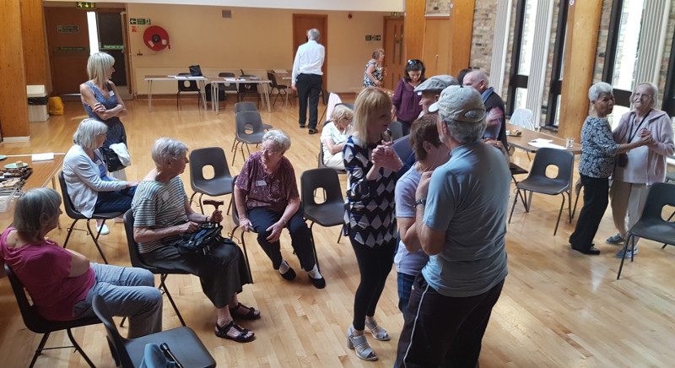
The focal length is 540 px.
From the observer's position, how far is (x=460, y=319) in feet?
7.91

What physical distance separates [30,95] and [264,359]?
998cm

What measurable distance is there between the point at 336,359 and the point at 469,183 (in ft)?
6.03

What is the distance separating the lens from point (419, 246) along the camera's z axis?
255 centimetres

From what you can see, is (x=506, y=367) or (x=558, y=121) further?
(x=558, y=121)

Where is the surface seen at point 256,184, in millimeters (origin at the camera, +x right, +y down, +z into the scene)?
(-654, 3, 4367)

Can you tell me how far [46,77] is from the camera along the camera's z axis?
13562 mm

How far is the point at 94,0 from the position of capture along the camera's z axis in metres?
11.8

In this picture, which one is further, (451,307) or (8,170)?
(8,170)

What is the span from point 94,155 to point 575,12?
7.69 metres

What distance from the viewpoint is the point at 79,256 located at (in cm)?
296

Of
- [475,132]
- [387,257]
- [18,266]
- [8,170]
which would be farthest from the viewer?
[8,170]

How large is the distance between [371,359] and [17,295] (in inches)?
82.0

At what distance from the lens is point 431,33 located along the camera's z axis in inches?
520

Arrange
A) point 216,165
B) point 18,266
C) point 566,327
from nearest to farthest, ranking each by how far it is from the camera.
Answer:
point 18,266 < point 566,327 < point 216,165

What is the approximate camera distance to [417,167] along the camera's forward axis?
2709mm

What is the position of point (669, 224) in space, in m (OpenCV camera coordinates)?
(2.90, 0.35, 4.69)

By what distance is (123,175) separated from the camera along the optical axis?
598cm

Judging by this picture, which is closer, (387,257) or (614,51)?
(387,257)

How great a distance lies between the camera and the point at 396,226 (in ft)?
10.8

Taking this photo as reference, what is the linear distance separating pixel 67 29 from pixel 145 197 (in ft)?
42.5

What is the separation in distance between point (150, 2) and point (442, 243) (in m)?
11.2

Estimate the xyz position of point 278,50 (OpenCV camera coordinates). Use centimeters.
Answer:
(-175, -393, 1580)
